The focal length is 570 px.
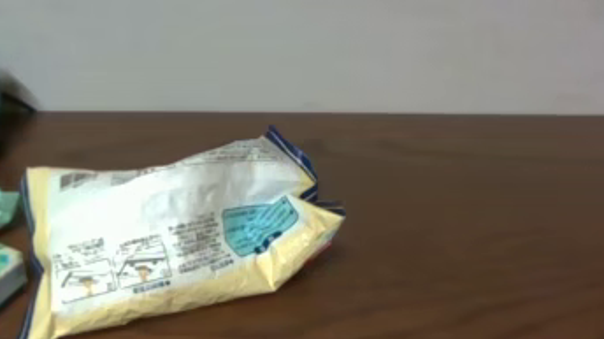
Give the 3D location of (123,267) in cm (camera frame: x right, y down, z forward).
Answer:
(-10.0, 5.5, 30.6)

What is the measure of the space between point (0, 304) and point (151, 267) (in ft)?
0.336

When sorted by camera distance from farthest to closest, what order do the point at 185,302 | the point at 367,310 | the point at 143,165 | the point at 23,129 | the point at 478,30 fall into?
1. the point at 478,30
2. the point at 23,129
3. the point at 143,165
4. the point at 367,310
5. the point at 185,302

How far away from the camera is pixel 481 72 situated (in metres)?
0.617

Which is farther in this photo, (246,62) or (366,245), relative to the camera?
(246,62)

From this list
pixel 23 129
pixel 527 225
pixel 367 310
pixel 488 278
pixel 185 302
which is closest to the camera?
pixel 185 302

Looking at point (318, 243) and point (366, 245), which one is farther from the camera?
point (366, 245)

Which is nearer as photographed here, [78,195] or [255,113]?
[78,195]

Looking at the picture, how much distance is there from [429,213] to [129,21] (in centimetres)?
33.2

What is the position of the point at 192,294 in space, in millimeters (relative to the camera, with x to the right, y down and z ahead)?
(-64, 72, 320)

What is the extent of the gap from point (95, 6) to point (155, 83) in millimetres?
95

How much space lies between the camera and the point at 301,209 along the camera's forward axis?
1.162 feet

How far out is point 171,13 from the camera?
54.8cm

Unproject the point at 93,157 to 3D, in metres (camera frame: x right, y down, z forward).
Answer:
(-0.188, -0.012, 0.495)

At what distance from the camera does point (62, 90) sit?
1.867ft

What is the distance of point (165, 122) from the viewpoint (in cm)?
57.0

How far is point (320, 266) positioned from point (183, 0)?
0.304 m

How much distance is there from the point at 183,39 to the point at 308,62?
0.417ft

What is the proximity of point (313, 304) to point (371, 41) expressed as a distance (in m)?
0.321

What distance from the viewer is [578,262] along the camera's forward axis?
414 mm

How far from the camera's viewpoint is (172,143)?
0.531 metres

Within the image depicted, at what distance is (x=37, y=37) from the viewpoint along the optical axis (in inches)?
21.29

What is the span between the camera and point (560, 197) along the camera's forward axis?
0.494 m
